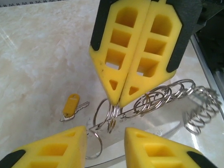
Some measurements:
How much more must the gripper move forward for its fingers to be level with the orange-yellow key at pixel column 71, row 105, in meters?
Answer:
Approx. 0.171m.
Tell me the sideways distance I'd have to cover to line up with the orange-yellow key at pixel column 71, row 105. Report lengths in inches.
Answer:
Should be 2.5in left.
